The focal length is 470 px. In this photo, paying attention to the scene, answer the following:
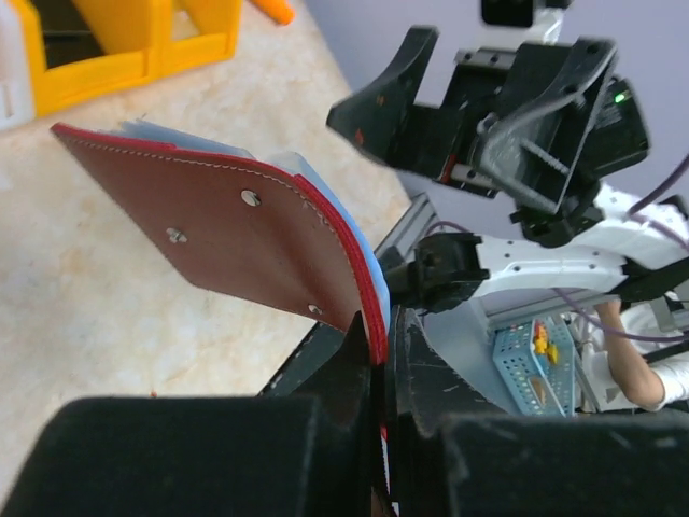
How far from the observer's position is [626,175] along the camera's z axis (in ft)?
2.309

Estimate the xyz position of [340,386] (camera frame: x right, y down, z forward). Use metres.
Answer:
(-0.001, 0.024, 0.087)

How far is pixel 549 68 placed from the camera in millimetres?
271

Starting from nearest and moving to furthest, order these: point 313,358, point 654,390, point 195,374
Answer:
point 195,374 → point 313,358 → point 654,390

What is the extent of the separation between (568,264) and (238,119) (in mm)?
418

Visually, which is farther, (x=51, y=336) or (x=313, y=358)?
(x=313, y=358)

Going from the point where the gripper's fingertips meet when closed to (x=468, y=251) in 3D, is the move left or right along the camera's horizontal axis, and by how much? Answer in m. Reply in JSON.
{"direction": "right", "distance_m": 0.133}

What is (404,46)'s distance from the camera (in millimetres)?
320

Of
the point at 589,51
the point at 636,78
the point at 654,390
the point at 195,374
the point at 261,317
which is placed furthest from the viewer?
the point at 654,390

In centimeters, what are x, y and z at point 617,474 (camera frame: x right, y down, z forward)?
(1.8, 1.5, 2.9)

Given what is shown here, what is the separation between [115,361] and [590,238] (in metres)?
0.428

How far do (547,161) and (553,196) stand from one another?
2.3 centimetres

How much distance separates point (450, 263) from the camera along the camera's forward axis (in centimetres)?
53.3

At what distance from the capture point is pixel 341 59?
2.562ft

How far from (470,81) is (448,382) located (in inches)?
11.17

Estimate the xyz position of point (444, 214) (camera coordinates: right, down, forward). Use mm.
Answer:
(194, -84, 888)

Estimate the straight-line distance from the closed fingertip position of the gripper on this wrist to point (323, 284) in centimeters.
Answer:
2.5

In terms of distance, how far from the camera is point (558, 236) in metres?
0.394

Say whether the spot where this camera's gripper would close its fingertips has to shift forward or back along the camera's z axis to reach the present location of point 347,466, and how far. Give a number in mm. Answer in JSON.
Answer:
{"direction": "back", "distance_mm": 99}

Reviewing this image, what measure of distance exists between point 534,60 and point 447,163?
0.082m

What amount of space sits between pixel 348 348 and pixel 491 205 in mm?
783

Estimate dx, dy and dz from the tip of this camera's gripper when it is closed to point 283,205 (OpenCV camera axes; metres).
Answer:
(-0.032, -0.035, -0.011)

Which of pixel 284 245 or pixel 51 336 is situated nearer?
pixel 284 245

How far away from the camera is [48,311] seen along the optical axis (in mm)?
324

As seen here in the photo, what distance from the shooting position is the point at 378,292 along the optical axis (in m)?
0.110

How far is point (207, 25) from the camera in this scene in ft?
1.622

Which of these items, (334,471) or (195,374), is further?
(195,374)
